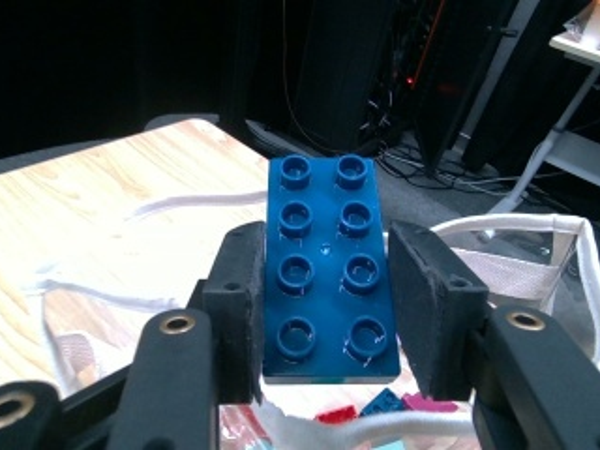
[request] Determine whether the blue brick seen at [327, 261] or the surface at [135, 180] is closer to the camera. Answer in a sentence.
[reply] The nearer one is the blue brick seen at [327, 261].
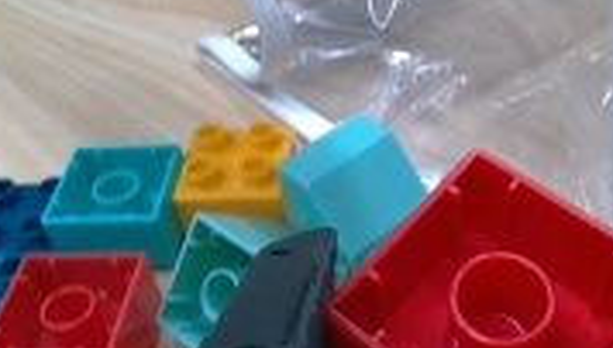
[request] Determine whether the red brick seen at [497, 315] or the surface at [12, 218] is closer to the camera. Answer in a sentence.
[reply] The nearer one is the red brick seen at [497, 315].
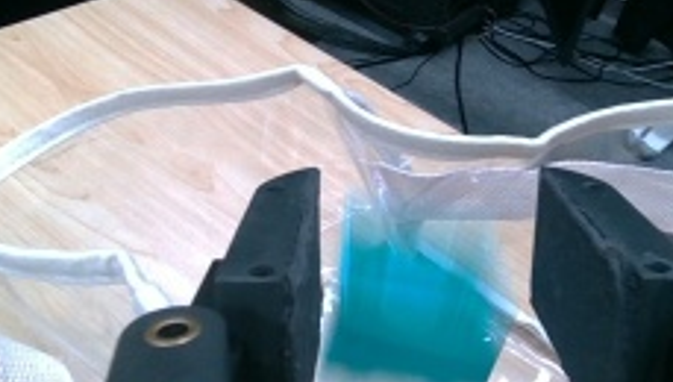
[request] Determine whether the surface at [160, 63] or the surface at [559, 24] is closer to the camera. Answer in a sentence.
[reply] The nearer one is the surface at [160, 63].
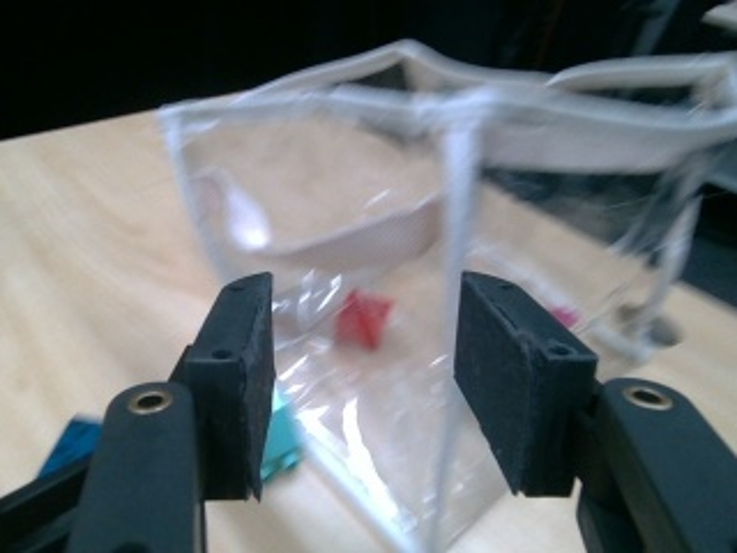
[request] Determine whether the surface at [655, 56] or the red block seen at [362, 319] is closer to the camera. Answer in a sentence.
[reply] The nearer one is the red block seen at [362, 319].
